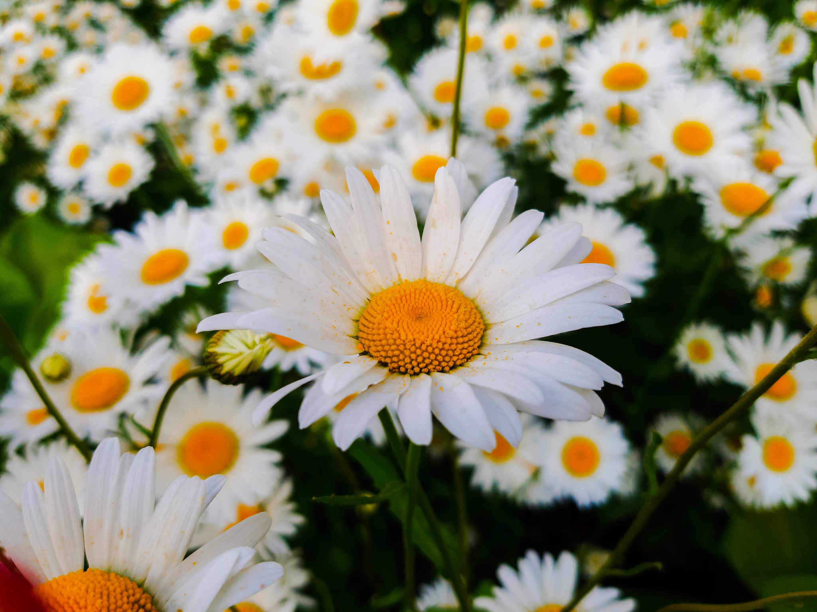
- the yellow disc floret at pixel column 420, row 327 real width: 0.020 metres.
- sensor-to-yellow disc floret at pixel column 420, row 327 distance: 0.102 metres.
